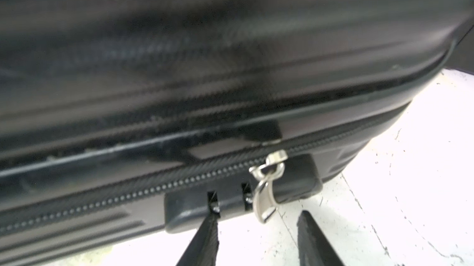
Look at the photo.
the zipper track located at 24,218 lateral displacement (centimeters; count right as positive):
-9
